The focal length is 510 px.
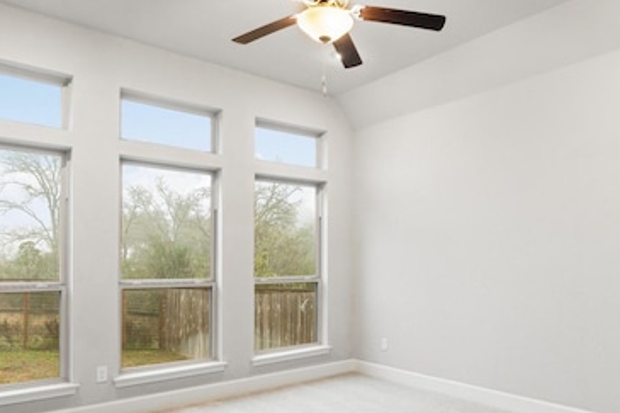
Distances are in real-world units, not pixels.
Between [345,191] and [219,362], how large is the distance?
2.31 m

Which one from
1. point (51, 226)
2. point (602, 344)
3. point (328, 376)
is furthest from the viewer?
point (328, 376)

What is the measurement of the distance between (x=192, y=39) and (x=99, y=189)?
4.68 feet

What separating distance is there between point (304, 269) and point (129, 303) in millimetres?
1844

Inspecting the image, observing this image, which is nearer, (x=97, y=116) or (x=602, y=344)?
(x=602, y=344)

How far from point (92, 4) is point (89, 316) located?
229 centimetres

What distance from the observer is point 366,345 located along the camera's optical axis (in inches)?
215

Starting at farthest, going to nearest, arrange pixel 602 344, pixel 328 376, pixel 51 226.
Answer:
pixel 328 376
pixel 51 226
pixel 602 344

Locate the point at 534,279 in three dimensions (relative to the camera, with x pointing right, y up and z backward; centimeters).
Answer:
(183, -60, -394)

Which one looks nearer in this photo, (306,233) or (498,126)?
(498,126)

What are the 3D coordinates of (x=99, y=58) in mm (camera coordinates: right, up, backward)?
(-1631, 1135, -4347)

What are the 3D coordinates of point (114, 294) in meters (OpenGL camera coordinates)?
(-1.56, -0.73, -4.22)

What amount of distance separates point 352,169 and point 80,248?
116 inches

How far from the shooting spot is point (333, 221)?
5.62 metres

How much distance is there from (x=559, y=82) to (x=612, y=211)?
112cm

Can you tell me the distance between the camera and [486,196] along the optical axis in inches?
174

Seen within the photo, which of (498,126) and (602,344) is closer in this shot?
(602,344)

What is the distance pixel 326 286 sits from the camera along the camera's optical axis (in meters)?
5.50

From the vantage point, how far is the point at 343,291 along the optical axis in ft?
18.4

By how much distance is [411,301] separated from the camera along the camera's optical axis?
16.3 ft

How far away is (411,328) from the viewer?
4.95m

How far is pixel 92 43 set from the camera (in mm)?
4331

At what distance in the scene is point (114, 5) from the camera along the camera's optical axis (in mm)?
3957
